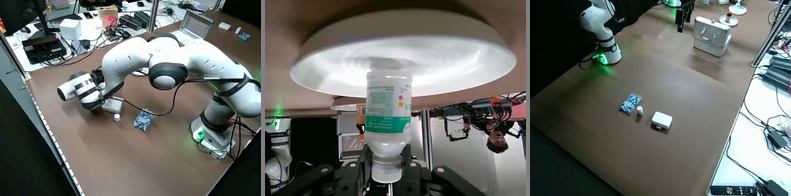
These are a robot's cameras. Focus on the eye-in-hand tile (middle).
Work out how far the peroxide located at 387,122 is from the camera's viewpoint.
About 13.0 centimetres from the camera.
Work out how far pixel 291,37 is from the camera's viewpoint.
About 9.8 centimetres from the camera.
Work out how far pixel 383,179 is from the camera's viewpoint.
About 13.7 centimetres from the camera.
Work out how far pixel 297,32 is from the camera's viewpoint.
About 9.3 centimetres from the camera.
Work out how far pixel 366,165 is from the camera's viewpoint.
About 12.3 centimetres from the camera.
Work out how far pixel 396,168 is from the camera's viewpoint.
About 13.7 centimetres from the camera.
